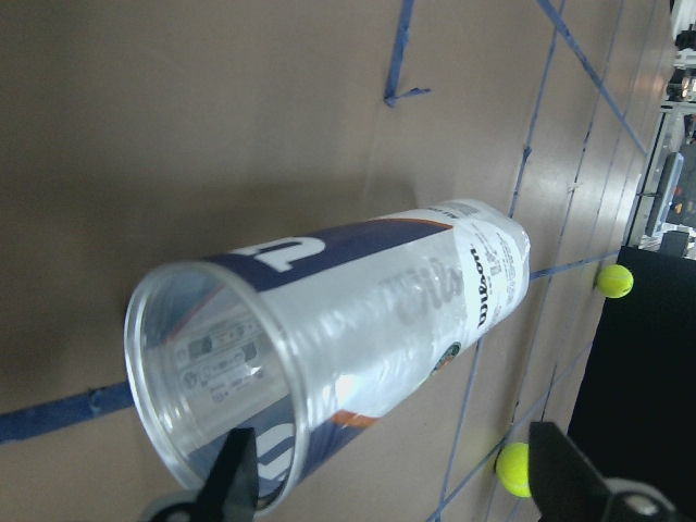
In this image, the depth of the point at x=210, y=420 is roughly 15.8cm.
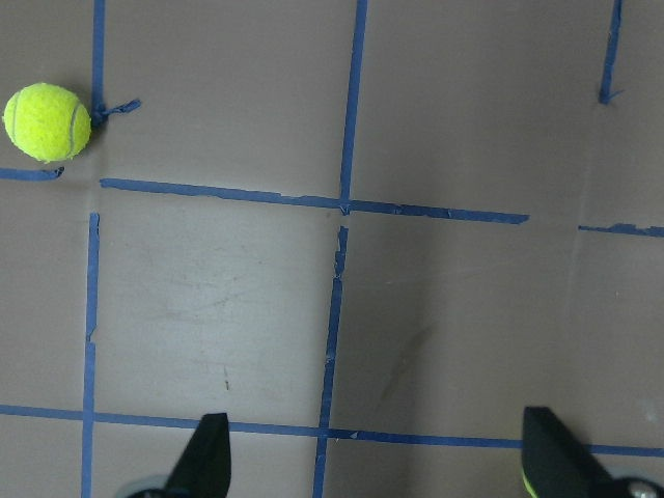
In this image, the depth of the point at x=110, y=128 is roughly 45.4cm.
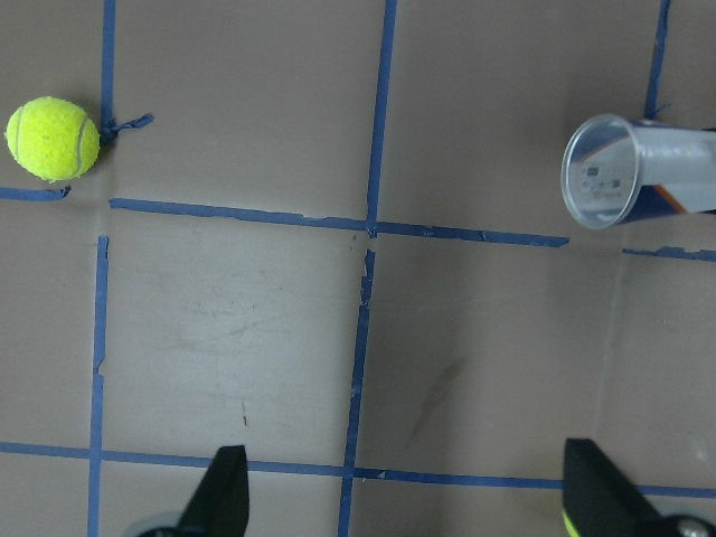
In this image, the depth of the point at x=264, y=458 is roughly 49.9cm.
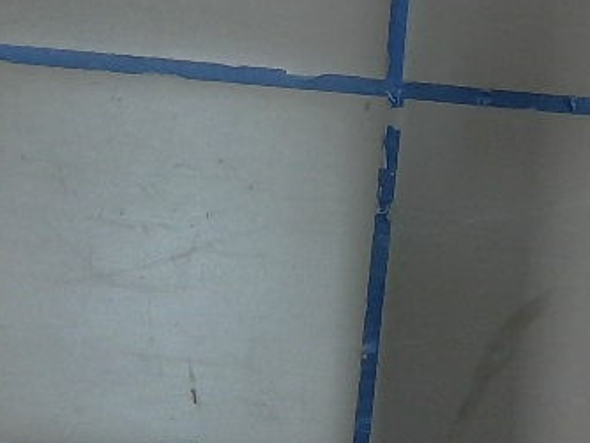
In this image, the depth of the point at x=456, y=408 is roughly 50.1cm.
